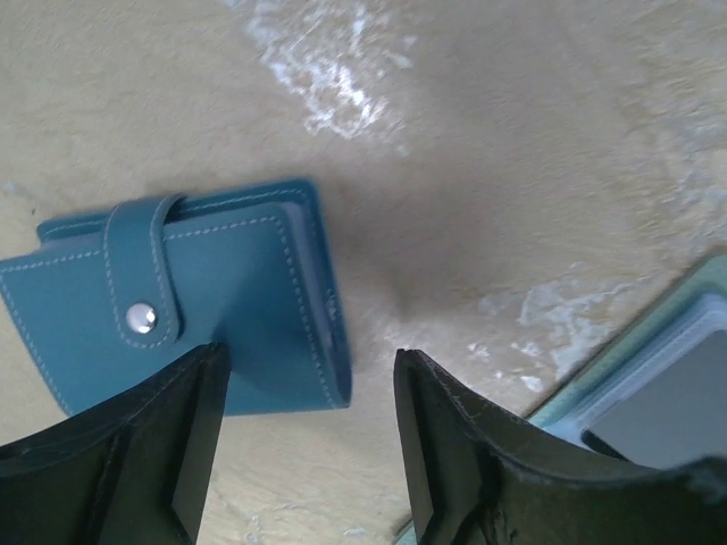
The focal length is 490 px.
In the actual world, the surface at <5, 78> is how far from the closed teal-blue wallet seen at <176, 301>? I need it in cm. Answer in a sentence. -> It comes to 9.8 centimeters.
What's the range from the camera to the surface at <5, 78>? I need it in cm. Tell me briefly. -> Somewhere near 15.6 centimeters.
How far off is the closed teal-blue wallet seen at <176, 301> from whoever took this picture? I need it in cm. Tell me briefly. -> Close to 14.6 centimeters.
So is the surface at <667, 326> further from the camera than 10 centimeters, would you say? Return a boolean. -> True
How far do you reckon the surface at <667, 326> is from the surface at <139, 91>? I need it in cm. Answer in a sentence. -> The distance is about 17.9 centimeters.
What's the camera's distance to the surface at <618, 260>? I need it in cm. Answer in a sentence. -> Its depth is about 15.2 centimeters.
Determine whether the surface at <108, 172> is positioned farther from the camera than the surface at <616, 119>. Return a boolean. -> True
